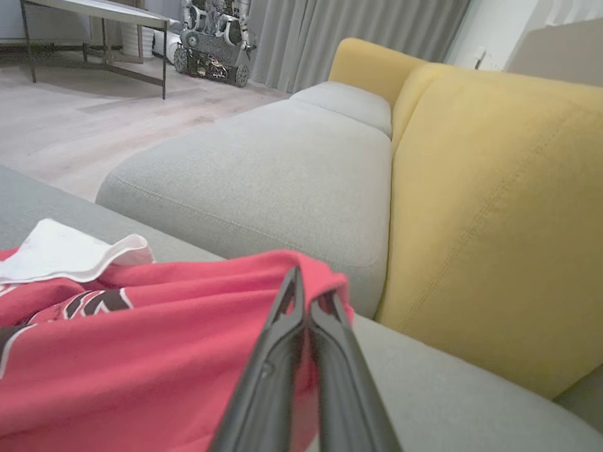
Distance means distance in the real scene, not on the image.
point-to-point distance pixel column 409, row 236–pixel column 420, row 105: 86.4 cm.
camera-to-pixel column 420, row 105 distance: 123.8 cm.
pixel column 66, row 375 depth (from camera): 13.5 cm.
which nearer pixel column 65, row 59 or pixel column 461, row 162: Pixel column 461, row 162.
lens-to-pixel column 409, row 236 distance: 57.5 cm.
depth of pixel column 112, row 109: 175.1 cm.
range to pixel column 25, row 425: 12.3 cm.
